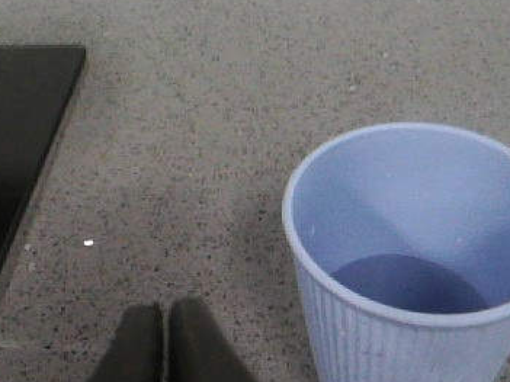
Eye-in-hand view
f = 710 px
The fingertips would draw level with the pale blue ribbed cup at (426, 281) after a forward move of 13.5 centimetres.
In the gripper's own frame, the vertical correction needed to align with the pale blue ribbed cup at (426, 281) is 6.5 centimetres down.
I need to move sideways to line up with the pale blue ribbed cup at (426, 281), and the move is 9.8 centimetres to the right.
